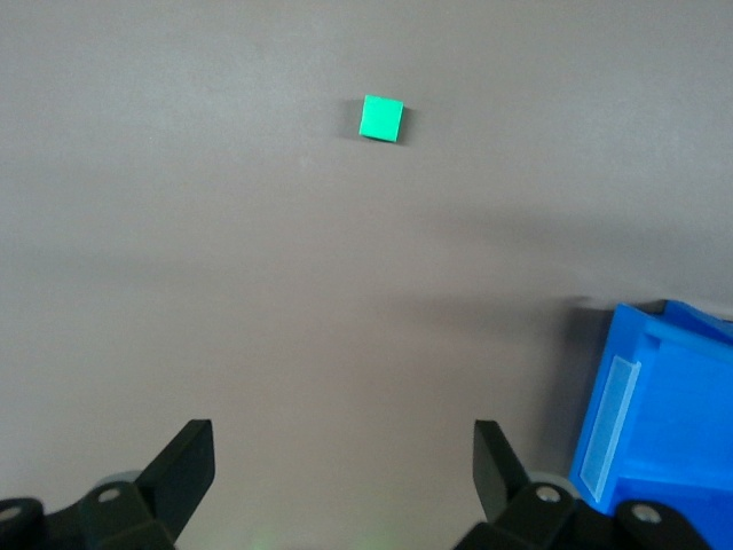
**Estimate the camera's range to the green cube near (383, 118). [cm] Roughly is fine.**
39 cm

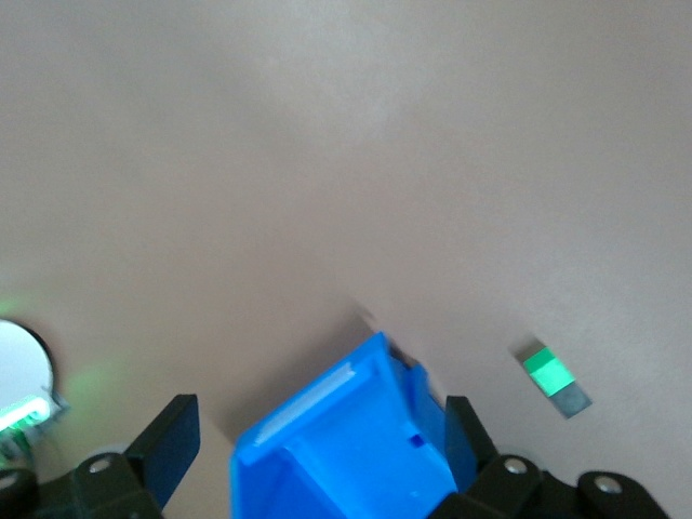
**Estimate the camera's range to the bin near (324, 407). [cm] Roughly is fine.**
48 cm

